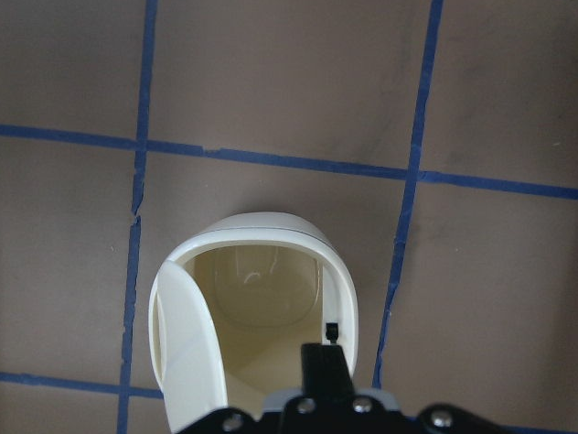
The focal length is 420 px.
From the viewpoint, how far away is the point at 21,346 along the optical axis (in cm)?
40.9

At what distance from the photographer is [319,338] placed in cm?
37.1

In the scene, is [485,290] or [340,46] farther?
[485,290]

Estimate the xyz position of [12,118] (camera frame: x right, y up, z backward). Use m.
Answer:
(-0.245, 0.087, -0.374)

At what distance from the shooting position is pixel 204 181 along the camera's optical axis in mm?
382

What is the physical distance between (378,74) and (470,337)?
0.853ft

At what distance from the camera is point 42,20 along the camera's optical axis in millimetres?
360

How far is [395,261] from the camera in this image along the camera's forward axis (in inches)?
15.43

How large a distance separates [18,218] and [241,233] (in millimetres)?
260

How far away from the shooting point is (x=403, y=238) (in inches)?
15.29

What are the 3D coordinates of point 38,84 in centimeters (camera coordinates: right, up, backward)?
(-21.9, 11.6, -36.9)

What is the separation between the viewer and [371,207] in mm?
384

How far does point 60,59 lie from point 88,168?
0.095m

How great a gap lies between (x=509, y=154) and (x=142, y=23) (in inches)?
13.43

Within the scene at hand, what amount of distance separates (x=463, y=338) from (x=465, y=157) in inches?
6.73

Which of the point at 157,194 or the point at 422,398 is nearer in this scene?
the point at 157,194

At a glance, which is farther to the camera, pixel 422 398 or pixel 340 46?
pixel 422 398

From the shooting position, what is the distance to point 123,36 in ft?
1.187

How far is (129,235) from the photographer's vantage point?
391 mm

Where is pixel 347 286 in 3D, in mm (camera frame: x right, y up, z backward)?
(36, -42, -257)

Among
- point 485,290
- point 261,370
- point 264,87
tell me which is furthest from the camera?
point 485,290

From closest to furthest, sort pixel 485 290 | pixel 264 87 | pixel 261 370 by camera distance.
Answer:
pixel 261 370 < pixel 264 87 < pixel 485 290

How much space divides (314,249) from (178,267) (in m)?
0.079
